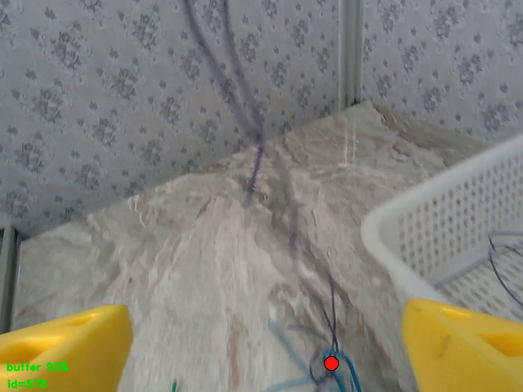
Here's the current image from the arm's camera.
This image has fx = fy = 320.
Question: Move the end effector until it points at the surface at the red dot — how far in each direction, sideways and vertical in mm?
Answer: 60 millimeters right; 180 millimeters down

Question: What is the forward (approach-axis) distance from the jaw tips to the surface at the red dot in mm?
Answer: 120 millimeters

